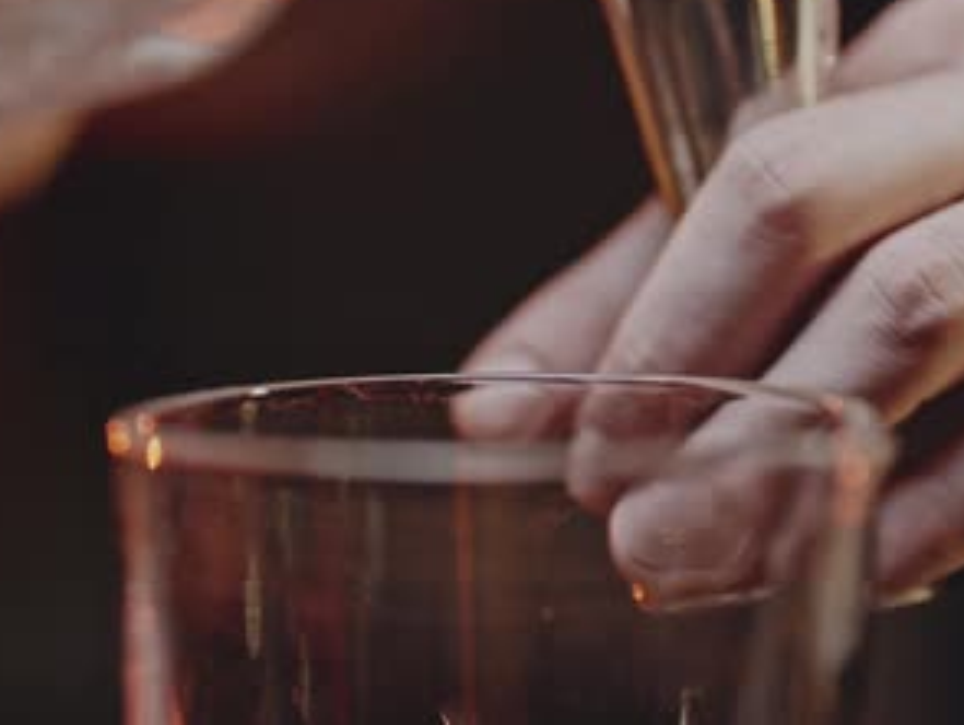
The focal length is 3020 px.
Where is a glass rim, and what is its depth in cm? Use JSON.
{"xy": [486, 460], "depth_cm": 30.2}
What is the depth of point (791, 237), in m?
0.408
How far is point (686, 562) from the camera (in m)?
0.296
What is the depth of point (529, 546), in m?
0.304
